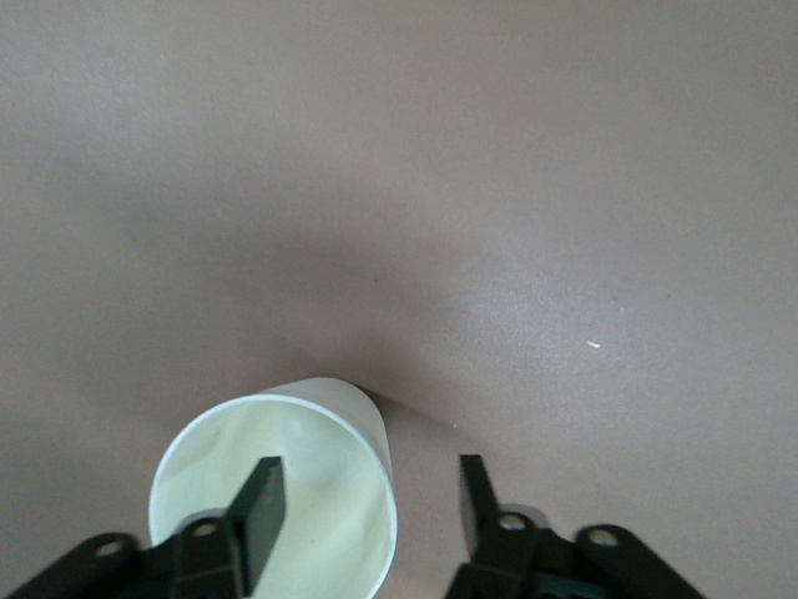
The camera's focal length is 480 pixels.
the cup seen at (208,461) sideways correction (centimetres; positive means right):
-5.6
